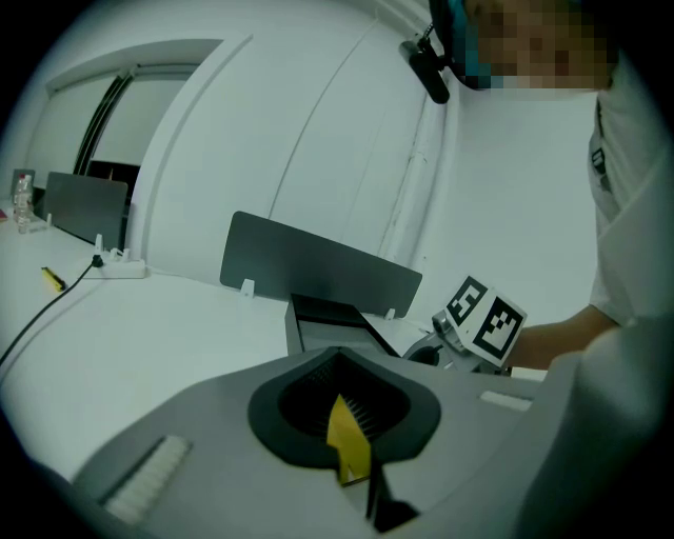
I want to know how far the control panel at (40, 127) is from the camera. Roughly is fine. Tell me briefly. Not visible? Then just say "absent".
absent
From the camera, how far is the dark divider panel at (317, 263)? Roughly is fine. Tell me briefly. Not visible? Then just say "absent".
The camera is 53 cm from the dark divider panel at (317, 263).
